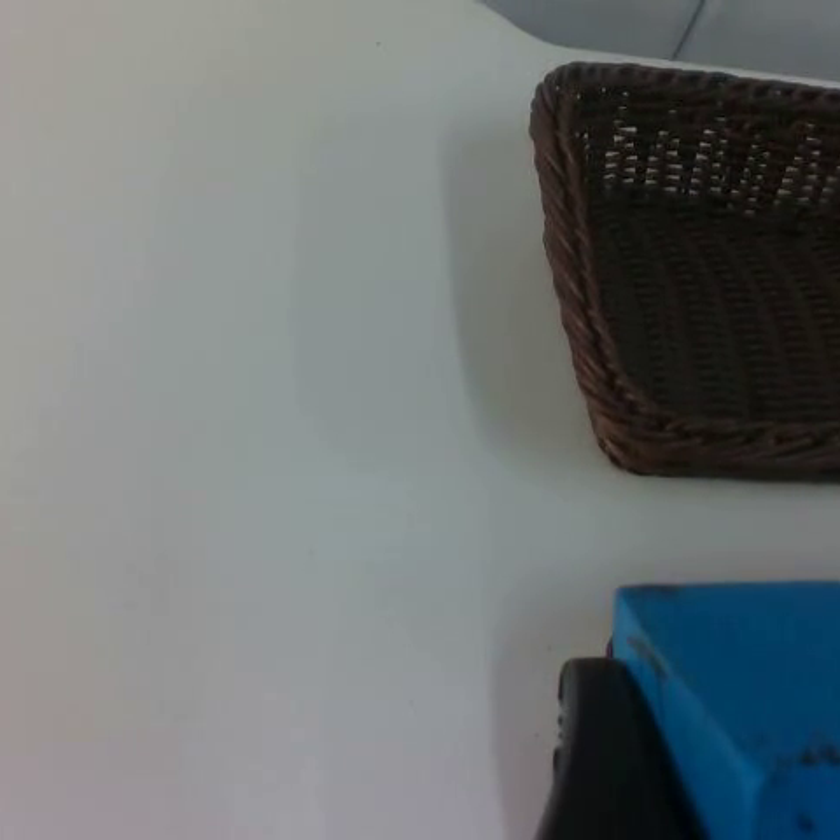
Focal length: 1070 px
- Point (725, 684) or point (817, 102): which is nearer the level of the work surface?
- point (817, 102)
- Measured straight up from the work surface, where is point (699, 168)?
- 3.7 centimeters
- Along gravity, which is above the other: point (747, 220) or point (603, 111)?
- point (603, 111)
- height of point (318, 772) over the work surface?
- 0.0 centimeters
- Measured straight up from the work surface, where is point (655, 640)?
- 28.5 centimeters
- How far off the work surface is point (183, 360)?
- 0.0 centimeters
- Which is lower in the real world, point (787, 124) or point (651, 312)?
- point (651, 312)
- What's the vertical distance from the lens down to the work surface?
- 37.0 centimeters
